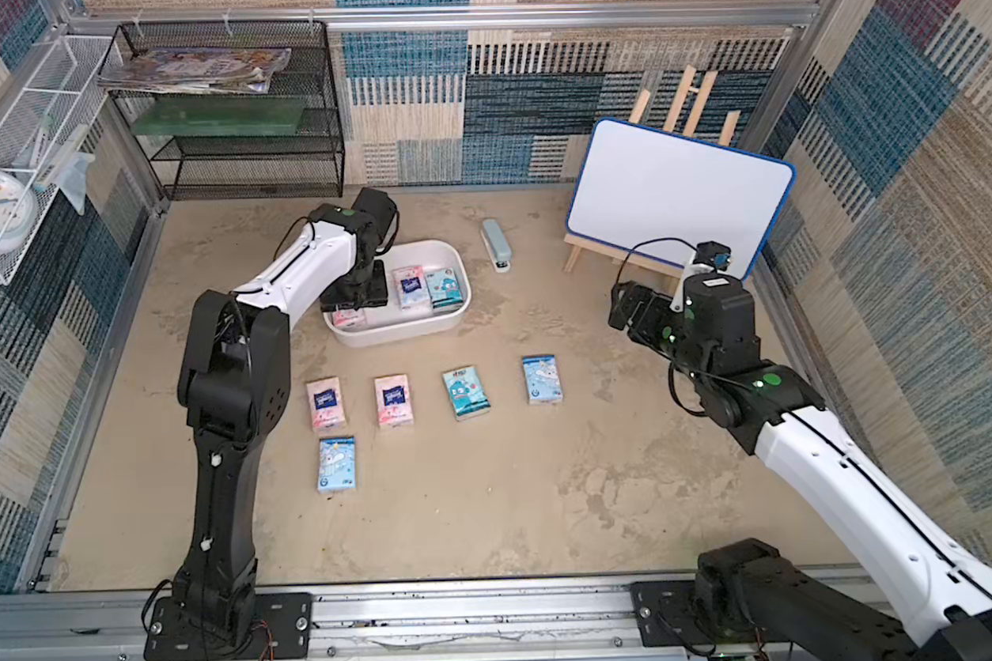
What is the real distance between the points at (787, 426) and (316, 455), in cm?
60.1
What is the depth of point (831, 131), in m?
0.967
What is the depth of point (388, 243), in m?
0.879
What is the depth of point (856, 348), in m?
0.929
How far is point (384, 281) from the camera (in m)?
0.913
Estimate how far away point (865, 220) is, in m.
0.900
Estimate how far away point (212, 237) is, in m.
1.155
